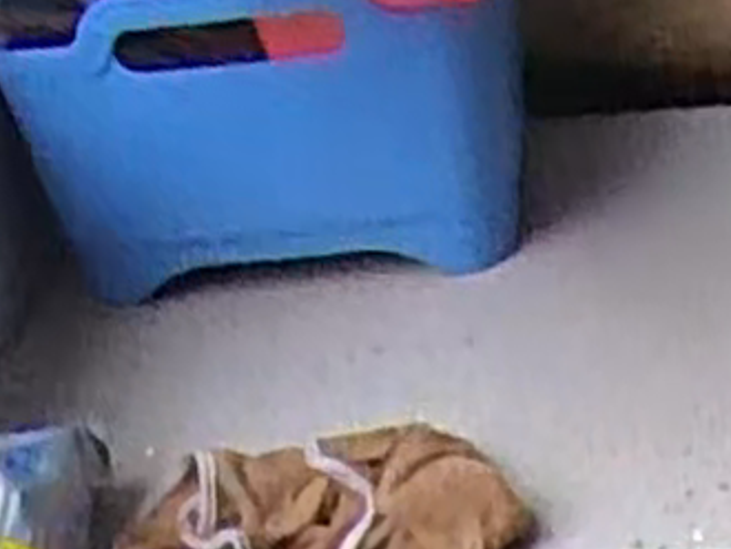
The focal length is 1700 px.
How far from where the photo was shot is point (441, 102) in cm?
94.7

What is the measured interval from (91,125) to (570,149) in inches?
12.65

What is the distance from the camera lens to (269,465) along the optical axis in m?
0.813

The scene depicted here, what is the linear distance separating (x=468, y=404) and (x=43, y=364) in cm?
24.7

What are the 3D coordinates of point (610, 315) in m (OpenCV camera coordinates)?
(0.133, 0.022, 0.918)

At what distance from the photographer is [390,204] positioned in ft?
3.161

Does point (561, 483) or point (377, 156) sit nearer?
point (561, 483)

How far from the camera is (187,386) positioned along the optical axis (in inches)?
38.38

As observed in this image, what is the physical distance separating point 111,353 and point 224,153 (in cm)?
13.2

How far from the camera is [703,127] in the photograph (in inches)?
42.11

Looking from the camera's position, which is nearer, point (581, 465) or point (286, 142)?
point (581, 465)

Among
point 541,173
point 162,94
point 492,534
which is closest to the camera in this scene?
point 492,534

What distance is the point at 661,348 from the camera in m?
0.882

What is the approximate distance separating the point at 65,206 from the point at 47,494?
0.213 metres

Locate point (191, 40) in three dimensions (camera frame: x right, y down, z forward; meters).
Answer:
(-0.092, -0.124, 0.922)

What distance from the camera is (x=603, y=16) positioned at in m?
1.185

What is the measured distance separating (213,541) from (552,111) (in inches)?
16.80

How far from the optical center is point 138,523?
826 mm

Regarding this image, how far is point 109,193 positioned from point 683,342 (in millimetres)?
325

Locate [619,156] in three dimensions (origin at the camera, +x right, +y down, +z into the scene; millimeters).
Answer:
(164, -77, 1093)

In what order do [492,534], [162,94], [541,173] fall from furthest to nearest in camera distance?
1. [541,173]
2. [162,94]
3. [492,534]

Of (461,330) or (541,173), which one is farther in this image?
(541,173)

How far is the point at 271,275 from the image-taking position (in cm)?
98.5
